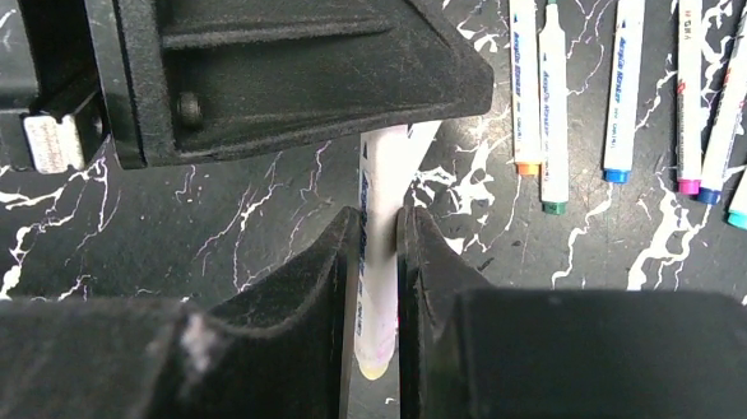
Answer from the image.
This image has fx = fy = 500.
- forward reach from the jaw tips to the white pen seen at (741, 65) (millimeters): 104
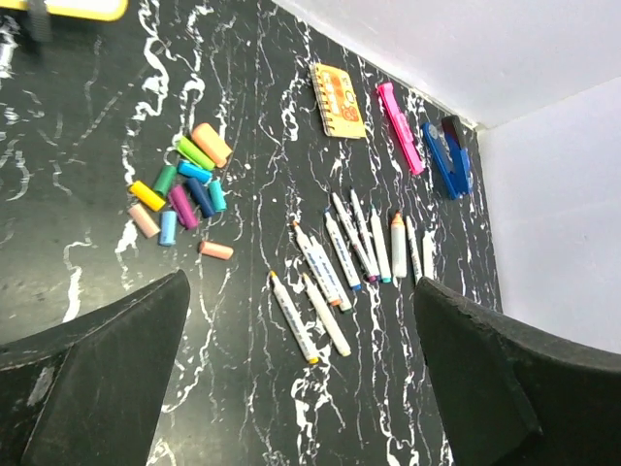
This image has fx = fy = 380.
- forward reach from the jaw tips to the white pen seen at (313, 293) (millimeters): 149
